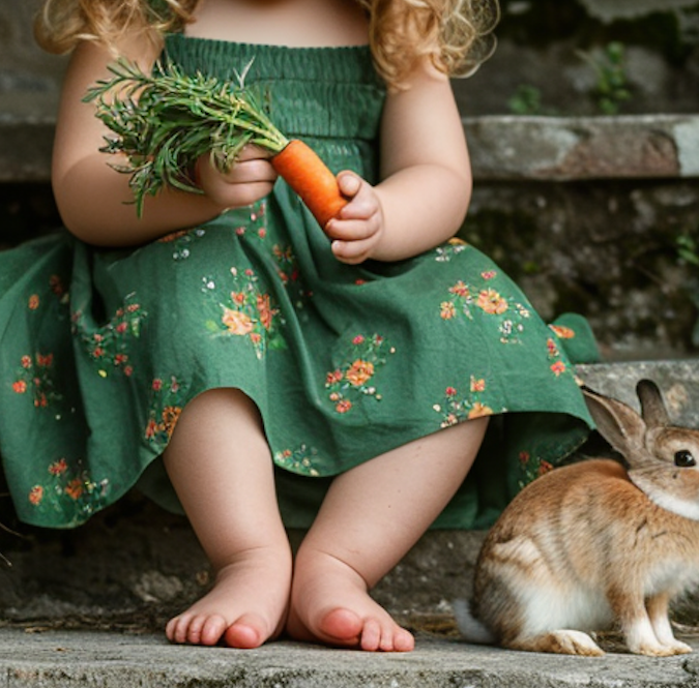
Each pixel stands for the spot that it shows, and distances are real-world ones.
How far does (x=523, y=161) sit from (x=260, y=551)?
0.89m

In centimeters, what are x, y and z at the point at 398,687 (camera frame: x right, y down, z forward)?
(5, 38, 200)

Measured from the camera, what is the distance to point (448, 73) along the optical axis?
2822mm

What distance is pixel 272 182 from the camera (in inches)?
94.7

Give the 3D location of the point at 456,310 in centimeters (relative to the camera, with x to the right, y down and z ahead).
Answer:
(15, -5, 249)

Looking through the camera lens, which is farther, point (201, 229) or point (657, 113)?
point (657, 113)

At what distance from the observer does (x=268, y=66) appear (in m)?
2.75

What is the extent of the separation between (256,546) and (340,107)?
0.78 metres

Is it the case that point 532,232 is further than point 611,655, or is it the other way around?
point 532,232

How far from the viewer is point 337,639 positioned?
2.18 meters

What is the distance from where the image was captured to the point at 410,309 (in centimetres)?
249

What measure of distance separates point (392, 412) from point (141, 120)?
0.51 meters

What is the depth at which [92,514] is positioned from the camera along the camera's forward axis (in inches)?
95.7

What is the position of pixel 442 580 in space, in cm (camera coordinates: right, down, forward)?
(13, 33, 258)

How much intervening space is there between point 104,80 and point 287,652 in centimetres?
95

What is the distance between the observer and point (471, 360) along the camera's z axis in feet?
8.01

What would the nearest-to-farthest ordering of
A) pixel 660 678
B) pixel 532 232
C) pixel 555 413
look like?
pixel 660 678
pixel 555 413
pixel 532 232

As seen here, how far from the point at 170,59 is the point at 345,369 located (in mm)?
592

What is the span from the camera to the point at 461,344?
2.45 meters

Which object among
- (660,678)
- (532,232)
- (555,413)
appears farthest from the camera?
(532,232)

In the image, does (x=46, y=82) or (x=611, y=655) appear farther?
(x=46, y=82)

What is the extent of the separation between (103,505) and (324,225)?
1.54ft

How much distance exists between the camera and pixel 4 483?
2555mm
